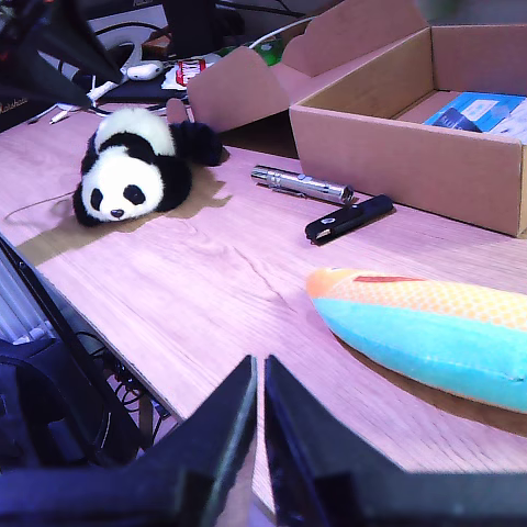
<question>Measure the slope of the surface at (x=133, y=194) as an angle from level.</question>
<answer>About 83 deg</answer>
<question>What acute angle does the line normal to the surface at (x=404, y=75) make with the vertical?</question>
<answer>About 89 deg</answer>
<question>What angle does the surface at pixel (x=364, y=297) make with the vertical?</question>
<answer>About 55 deg</answer>
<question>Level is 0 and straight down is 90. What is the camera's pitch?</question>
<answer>About 35 deg</answer>
